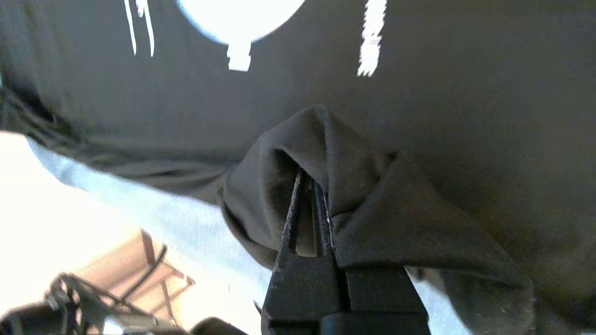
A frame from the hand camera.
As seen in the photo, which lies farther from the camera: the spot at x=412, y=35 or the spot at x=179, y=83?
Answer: the spot at x=179, y=83
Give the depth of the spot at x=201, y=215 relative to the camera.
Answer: 26.7 cm
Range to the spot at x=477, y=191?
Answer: 13.7 cm
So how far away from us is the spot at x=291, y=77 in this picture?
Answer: 16.8 cm
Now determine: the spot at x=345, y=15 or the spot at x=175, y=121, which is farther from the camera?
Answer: the spot at x=175, y=121
